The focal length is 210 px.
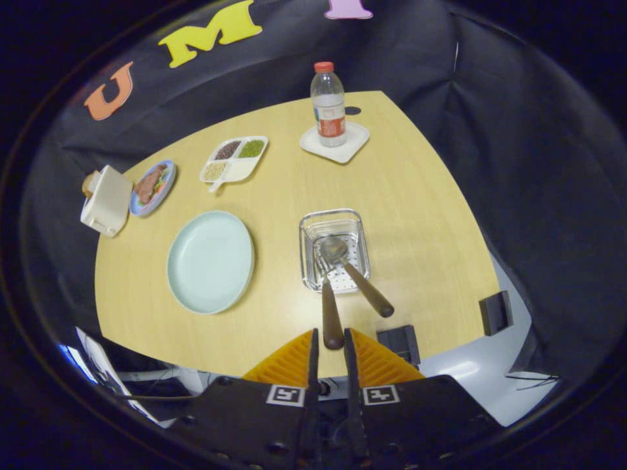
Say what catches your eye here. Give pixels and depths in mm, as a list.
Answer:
- bottle (328, 104): 311 mm

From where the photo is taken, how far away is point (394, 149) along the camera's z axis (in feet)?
1.330

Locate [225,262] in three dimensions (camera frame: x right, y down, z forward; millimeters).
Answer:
(-161, 56, 357)

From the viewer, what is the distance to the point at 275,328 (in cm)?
30.1

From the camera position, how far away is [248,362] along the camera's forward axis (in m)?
0.280

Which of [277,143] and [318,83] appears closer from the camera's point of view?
[318,83]

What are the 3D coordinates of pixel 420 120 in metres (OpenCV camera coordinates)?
(0.454, -0.596, 0.712)

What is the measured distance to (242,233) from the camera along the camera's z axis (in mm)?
365

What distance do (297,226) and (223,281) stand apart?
17.5 centimetres

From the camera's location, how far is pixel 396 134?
42.7 centimetres

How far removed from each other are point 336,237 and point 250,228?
0.171m

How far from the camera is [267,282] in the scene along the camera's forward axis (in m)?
0.336

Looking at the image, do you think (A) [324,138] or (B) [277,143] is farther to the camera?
(B) [277,143]

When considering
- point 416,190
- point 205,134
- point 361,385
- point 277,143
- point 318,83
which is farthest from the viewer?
point 205,134

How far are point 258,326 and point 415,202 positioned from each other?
1.200 feet

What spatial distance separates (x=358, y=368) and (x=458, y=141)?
0.978 m

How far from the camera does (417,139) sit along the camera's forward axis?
1.349 ft

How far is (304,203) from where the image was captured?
1.268ft
